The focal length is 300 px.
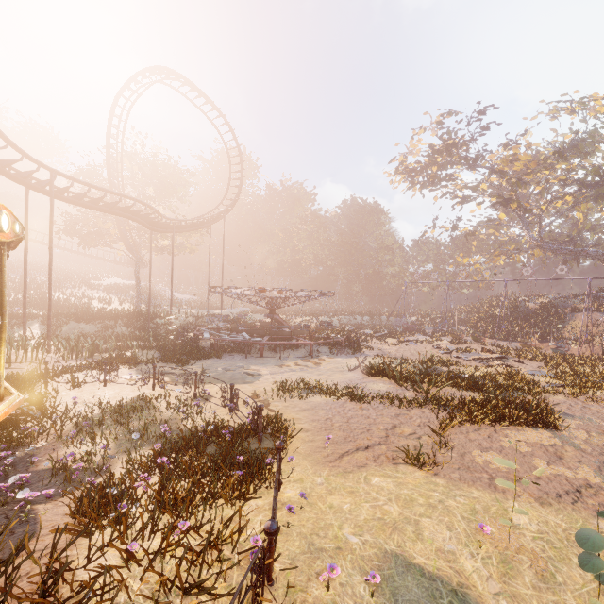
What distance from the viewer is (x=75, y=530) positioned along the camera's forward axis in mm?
4113

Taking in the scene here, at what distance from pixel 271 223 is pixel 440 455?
77.0 m

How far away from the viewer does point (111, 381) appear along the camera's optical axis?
11461 mm

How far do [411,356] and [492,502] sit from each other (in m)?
14.7

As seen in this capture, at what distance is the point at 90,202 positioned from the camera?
18.5 meters

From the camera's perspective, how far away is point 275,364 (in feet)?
53.7

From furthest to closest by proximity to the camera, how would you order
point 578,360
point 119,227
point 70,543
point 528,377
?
point 119,227
point 578,360
point 528,377
point 70,543

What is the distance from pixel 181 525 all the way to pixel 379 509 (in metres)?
3.28

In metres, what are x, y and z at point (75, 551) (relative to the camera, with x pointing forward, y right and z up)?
(3.71, -2.78, -3.07)

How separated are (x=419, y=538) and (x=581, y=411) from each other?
984 cm

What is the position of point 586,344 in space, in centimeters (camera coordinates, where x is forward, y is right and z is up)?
(2662, 2509, -379)

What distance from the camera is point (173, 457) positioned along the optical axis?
6504 millimetres

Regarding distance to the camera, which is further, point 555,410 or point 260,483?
point 555,410

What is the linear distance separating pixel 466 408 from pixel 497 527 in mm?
5612

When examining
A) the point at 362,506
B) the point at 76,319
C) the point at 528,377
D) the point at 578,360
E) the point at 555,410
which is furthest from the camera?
the point at 76,319

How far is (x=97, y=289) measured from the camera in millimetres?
41406

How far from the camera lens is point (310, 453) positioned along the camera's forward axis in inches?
279

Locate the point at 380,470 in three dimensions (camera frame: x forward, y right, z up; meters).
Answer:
(6.48, 1.69, -3.61)

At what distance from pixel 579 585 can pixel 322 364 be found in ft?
42.4

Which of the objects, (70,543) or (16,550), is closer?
(70,543)

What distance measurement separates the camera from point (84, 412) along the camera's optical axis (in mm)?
9500

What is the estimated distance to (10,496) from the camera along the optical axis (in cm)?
550

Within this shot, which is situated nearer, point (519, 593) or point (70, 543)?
point (70, 543)
